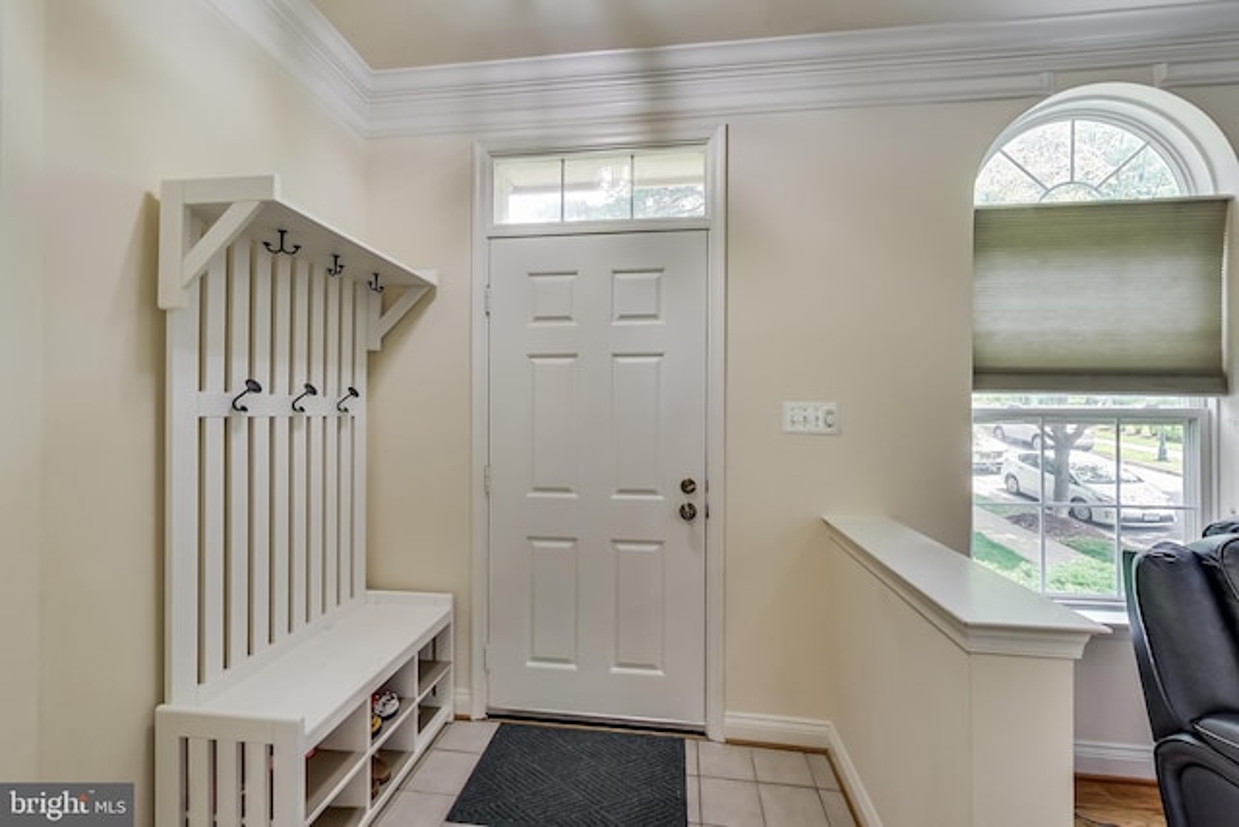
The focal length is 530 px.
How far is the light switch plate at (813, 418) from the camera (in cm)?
206.4
